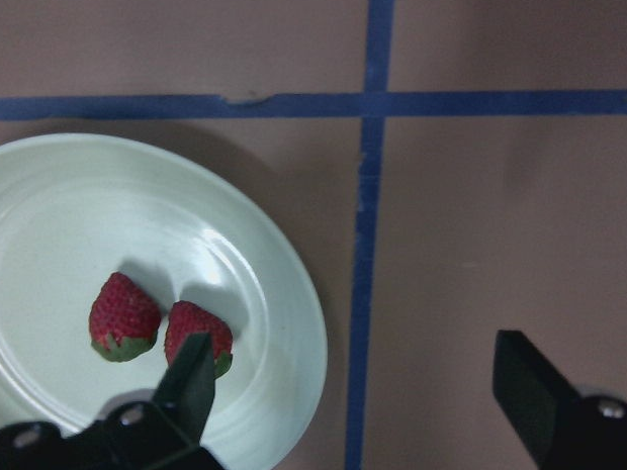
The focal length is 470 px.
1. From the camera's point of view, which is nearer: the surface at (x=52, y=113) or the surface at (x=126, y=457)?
surface at (x=126, y=457)
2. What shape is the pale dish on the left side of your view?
The pale dish is round.
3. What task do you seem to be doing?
Picking up or placing strawberries on a plate
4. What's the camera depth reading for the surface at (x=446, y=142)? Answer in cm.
20.2
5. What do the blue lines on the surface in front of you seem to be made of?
Blue adhesive tape
